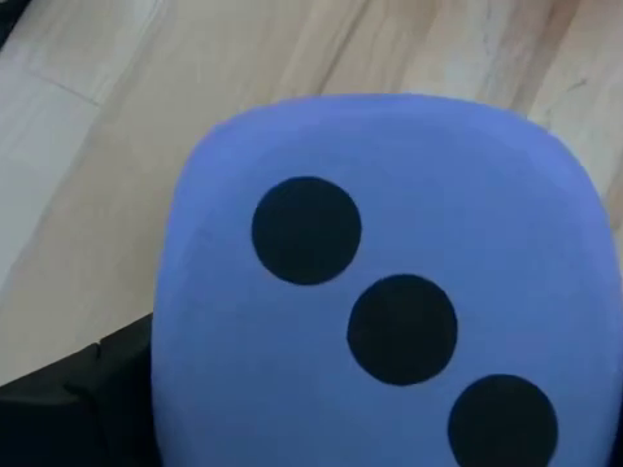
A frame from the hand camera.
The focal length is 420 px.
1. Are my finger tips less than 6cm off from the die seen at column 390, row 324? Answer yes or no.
yes
